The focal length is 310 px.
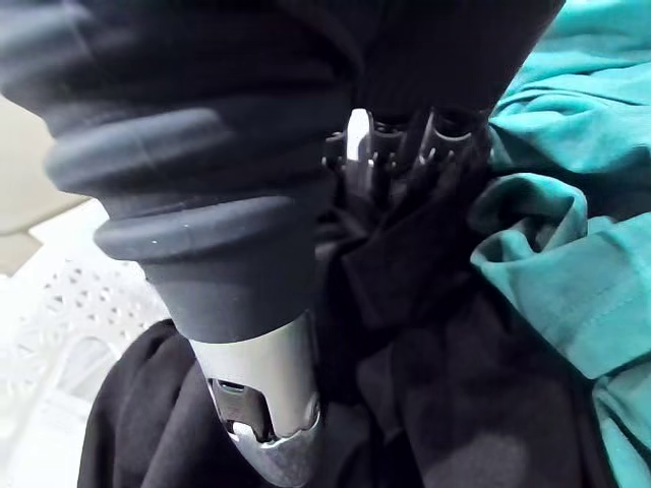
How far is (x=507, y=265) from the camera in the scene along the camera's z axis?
0.107 meters

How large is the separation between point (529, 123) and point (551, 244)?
0.160 feet

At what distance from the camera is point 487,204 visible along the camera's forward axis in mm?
123

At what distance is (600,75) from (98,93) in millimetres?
168

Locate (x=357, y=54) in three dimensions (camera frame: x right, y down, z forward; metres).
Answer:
(0.007, -0.036, 0.055)

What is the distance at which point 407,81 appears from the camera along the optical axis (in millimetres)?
74

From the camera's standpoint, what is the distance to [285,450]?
0.077m

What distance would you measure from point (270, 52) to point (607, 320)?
0.356 ft

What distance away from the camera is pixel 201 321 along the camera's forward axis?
0.202 feet

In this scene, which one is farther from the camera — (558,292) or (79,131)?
(558,292)

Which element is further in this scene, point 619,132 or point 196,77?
point 619,132

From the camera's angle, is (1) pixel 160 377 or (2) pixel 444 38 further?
(1) pixel 160 377

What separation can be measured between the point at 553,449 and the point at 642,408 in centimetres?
2.6

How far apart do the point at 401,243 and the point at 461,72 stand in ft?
0.221

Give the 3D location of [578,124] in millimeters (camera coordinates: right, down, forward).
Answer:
(88, -44, 103)

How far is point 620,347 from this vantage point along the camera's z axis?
0.276ft

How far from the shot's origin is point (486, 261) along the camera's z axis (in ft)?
0.374

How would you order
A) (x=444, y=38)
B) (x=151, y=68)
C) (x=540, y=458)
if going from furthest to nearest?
(x=540, y=458) → (x=444, y=38) → (x=151, y=68)

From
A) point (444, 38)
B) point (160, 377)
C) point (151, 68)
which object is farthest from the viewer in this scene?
point (160, 377)

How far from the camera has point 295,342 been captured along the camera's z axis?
68 millimetres

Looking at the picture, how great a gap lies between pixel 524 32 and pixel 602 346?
0.281 ft

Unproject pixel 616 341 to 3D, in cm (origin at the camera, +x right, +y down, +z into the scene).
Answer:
(8.3, 2.4, 8.5)

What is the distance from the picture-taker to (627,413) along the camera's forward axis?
0.081 m
